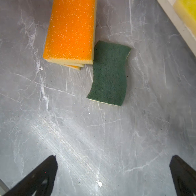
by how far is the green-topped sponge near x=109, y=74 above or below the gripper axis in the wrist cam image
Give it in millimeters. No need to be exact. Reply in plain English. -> Estimate: 26 millimetres up.
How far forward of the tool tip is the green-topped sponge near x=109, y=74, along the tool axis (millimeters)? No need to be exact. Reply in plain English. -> That'd be 151 millimetres.
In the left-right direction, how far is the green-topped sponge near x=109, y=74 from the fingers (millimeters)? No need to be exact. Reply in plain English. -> 8 millimetres left, approximately.
